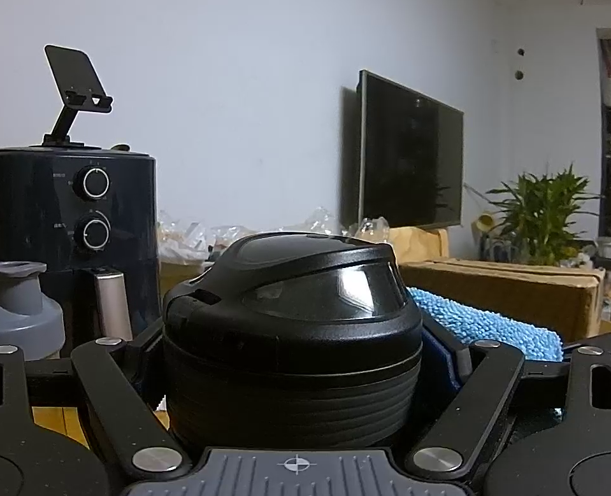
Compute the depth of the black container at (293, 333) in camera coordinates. about 9.2 centimeters
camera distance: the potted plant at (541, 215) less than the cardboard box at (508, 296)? no
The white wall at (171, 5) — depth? about 99.5 centimeters
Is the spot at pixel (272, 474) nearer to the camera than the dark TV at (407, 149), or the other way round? the spot at pixel (272, 474)
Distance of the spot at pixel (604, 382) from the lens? about 8.2 centimeters
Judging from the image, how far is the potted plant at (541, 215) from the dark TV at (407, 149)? about 66.2 centimeters
